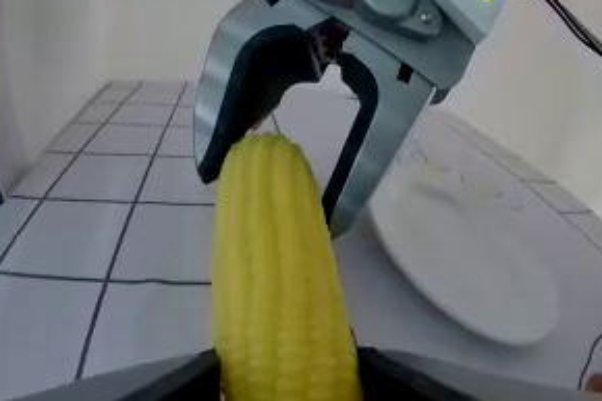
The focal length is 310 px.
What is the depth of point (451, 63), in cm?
12.7
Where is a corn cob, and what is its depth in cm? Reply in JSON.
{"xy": [285, 345], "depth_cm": 8.4}
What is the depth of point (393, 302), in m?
0.16
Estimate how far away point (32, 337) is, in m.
0.11
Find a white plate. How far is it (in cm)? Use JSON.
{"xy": [436, 221], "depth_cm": 22.7}
